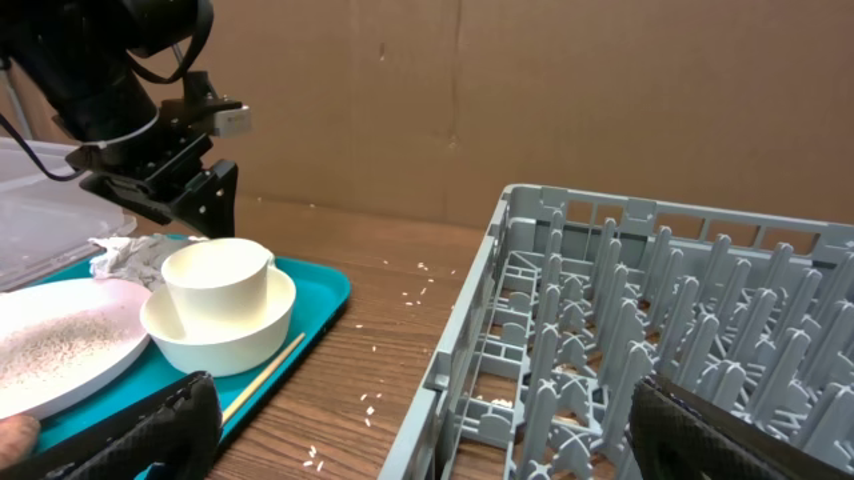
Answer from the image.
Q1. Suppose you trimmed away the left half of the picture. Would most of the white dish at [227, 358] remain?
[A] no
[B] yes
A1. A

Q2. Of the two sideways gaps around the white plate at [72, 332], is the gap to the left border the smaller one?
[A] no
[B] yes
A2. B

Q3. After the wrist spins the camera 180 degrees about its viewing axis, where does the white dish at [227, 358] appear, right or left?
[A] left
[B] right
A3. B

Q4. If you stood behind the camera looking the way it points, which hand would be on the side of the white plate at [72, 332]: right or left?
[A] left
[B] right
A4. A

